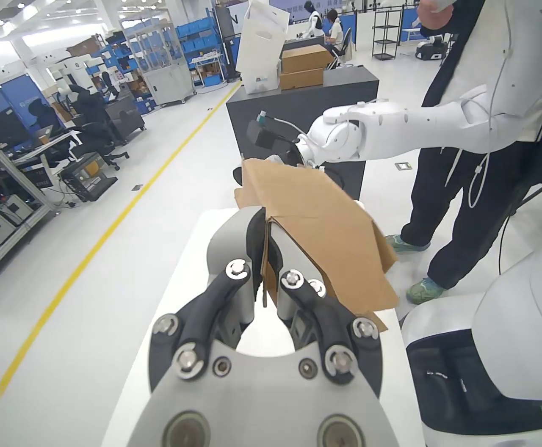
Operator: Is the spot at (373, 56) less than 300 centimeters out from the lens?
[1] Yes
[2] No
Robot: 2
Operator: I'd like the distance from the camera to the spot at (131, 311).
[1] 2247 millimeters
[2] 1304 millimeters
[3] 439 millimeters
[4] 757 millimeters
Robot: 2
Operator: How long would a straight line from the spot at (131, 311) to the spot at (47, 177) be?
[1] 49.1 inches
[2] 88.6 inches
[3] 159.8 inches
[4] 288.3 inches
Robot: 2
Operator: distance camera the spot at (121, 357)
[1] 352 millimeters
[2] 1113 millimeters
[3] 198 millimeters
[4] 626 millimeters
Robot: 2
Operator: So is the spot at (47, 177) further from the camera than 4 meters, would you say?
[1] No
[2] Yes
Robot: 1
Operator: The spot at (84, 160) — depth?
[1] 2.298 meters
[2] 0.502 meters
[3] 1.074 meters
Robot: 1
